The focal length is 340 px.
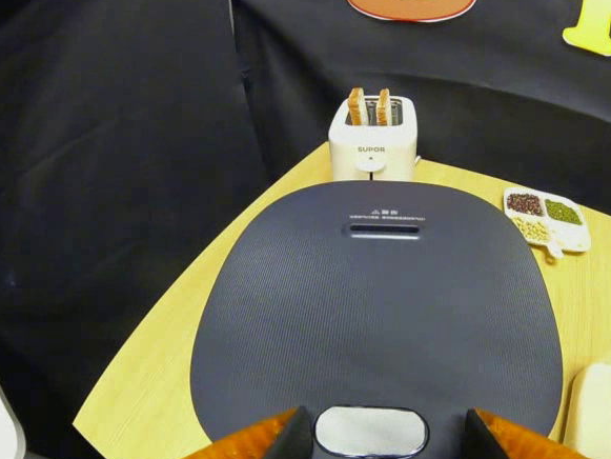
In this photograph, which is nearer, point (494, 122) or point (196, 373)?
point (196, 373)

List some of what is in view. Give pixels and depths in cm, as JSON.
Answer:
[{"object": "white toaster", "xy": [372, 138], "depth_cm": 38.8}, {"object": "dark rice cooker", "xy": [375, 322], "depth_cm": 16.2}]

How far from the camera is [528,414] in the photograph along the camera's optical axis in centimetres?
10.9

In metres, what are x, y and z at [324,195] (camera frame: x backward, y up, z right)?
(-0.239, 0.028, 0.013)

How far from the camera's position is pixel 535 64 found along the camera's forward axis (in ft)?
1.467

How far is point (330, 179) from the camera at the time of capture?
0.566 metres

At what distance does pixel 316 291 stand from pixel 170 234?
0.719 meters

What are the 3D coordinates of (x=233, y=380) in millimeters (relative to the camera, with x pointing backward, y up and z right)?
(-155, -84, -41)

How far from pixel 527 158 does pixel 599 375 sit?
514 millimetres

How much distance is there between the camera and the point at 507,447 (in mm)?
81

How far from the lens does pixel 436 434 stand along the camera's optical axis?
11.5 cm

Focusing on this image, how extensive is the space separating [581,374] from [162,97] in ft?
2.870

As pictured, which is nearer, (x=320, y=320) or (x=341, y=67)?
(x=320, y=320)

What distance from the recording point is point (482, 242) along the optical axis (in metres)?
0.185

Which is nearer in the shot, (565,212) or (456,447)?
(456,447)

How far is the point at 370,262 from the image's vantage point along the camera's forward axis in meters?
0.189

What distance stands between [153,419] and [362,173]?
1.345ft

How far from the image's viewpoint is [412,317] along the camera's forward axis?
0.524 ft
